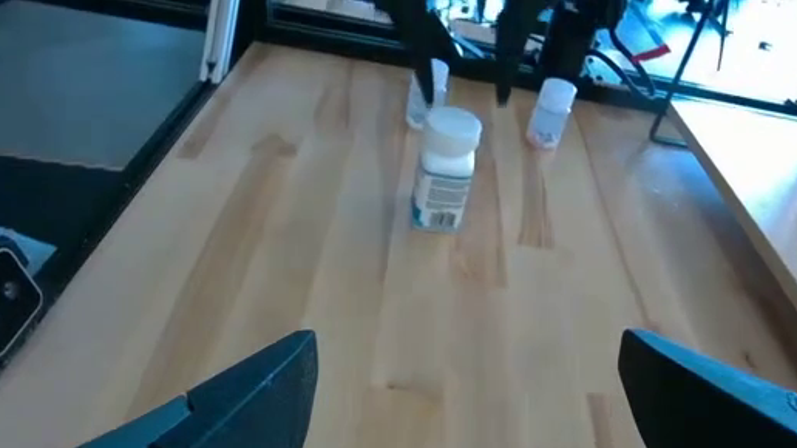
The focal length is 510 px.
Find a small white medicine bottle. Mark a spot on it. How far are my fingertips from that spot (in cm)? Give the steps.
Where the fingertips would meet: at (486, 362), depth ≈ 10.9 cm
Small white medicine bottle: at (555, 99), depth ≈ 47.3 cm
Forward = object depth - fingertip depth = 47.3 - 10.9 = 36.4 cm
Right of the fingertips ≈ 10.0 cm
Down from the fingertips ≈ -18.3 cm
Straight-line distance = sqrt(forward^2 + right^2 + down^2) = sqrt(36.4^2 + 10.0^2 + (-18.3)^2) = 42.0 cm
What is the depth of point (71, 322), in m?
0.28
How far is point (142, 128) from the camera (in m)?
0.42
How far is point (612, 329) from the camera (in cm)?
34.7
